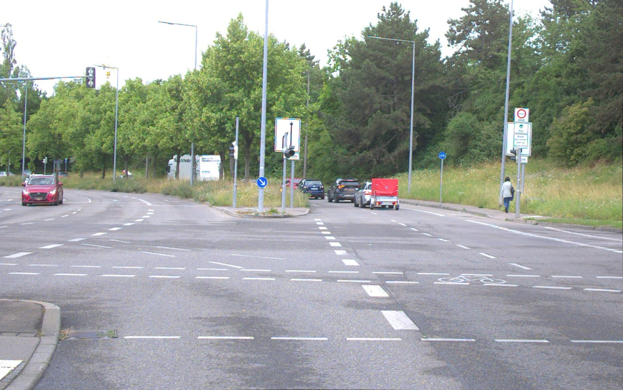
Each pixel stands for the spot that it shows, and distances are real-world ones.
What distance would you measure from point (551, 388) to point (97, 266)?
11.5 meters

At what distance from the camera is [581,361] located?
367 inches

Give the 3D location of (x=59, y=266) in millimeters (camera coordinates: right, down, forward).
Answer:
(-4086, 1224, 18212)

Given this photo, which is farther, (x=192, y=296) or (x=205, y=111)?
(x=205, y=111)

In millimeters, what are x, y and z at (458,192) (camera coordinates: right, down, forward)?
(9291, 92, 69378)

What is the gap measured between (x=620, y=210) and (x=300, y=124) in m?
17.7

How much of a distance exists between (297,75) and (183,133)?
18979mm

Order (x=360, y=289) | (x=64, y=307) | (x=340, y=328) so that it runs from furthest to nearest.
1. (x=360, y=289)
2. (x=64, y=307)
3. (x=340, y=328)

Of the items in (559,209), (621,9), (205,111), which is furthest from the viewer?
(621,9)

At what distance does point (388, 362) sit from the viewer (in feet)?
29.9

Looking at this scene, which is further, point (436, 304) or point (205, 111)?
point (205, 111)

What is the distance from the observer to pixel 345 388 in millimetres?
8105

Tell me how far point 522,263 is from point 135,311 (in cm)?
1050

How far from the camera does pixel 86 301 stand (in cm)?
1303

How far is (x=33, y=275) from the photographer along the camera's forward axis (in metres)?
16.4

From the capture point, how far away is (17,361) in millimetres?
8795

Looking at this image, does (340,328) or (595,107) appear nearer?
(340,328)

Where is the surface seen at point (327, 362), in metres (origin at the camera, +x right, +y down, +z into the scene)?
(0.15, 1.39, 9.10)

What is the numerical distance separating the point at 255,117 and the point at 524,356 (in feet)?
170

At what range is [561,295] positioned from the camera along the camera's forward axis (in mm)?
14636

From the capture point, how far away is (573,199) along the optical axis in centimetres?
5063

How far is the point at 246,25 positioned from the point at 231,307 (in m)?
51.5

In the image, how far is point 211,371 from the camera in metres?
8.64
